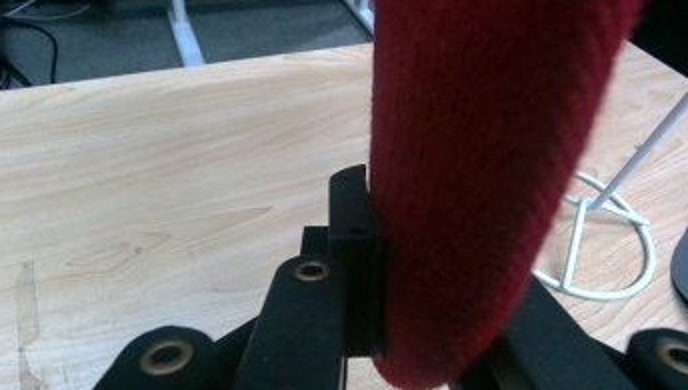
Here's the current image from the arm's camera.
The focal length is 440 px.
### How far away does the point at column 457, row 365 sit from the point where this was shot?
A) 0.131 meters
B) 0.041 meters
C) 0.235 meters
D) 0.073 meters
D)

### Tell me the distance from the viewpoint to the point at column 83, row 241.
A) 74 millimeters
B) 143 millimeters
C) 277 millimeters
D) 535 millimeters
C)

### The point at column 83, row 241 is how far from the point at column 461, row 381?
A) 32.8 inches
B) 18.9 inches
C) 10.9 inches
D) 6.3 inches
C)

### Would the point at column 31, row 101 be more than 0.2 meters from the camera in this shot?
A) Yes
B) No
A)

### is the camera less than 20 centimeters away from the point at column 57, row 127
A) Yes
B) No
B)

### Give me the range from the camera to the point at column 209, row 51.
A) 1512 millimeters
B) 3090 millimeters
A)

